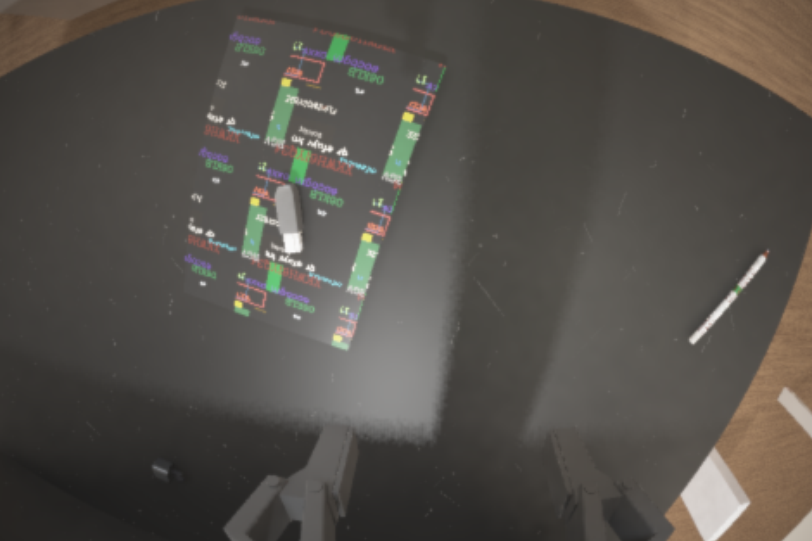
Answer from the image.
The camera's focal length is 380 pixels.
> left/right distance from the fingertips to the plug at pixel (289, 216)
About 11.3 cm to the left, I think.
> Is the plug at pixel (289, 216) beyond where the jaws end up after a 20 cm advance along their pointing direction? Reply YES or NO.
NO
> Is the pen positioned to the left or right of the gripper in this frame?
I'd say right.
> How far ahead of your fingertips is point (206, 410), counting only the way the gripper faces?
That'd be 17.1 cm.
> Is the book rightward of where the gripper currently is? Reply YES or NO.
NO
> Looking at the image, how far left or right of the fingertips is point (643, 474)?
Something like 27.8 cm to the right.
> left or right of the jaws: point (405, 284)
Left, no doubt.
